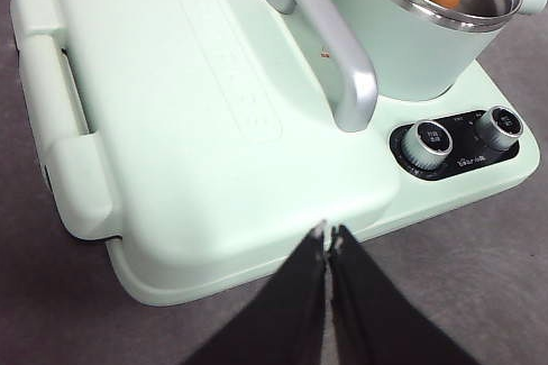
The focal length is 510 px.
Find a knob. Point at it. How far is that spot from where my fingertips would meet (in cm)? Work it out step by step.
Where the fingertips would meet: pixel (332, 243), depth ≈ 12.3 cm
Knob: pixel (426, 145), depth ≈ 36.4 cm
Forward = object depth − fingertip depth = 36.4 − 12.3 = 24.1 cm
Right of the fingertips ≈ 6.9 cm
Down from the fingertips ≈ -1.2 cm
Distance = √(forward² + right² + down²) = √(24.1² + 6.9² + (-1.2)²) = 25.1 cm
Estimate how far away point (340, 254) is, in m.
0.104
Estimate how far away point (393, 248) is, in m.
0.390
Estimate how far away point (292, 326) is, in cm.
7.9
